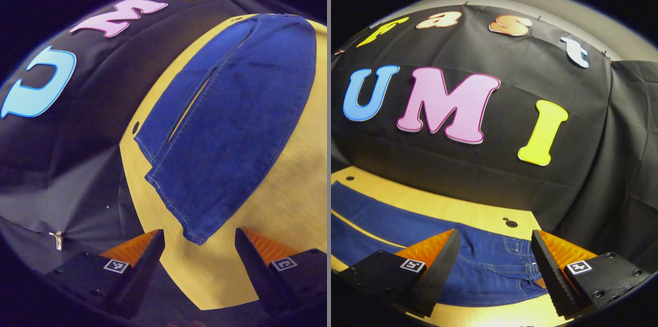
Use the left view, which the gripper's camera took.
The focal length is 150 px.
more remote of the surface at (277, 245) and the surface at (145, 176): surface at (145, 176)
the surface at (269, 209) camera distance (m): 0.120
measured depth of the cuffs seen at (146, 145) (m): 0.378
the surface at (122, 219) observed depth (m): 0.559
